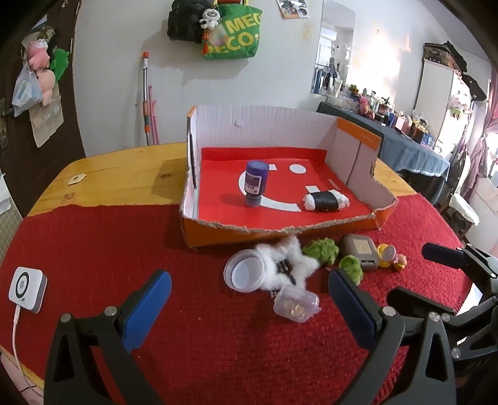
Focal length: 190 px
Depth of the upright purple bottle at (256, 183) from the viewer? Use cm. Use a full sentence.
The z-distance from the camera to the upright purple bottle at (256, 183) is 22.3cm.
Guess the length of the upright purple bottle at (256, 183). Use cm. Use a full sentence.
At full length, the upright purple bottle at (256, 183) measures close to 6.0cm.
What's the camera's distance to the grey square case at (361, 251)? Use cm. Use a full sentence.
Relative to the camera, the grey square case at (361, 251) sits at a depth of 18.6cm.
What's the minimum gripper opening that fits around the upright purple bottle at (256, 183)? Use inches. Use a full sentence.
Measured across, the upright purple bottle at (256, 183) comes to 1.0in.
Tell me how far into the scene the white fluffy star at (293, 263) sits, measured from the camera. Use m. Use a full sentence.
The camera sees the white fluffy star at (293, 263) at a depth of 0.180m.
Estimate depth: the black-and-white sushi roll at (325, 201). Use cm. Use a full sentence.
The estimated depth of the black-and-white sushi roll at (325, 201) from the camera is 24.5cm.
